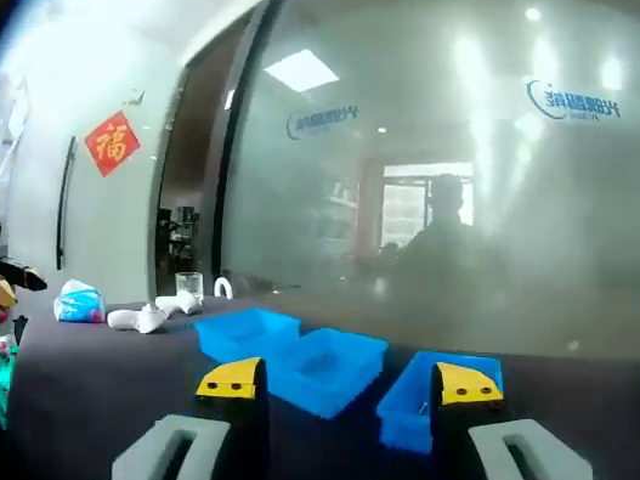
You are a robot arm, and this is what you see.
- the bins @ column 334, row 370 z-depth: 37 centimeters
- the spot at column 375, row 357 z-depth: 32 centimeters
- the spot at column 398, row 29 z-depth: 51 centimeters
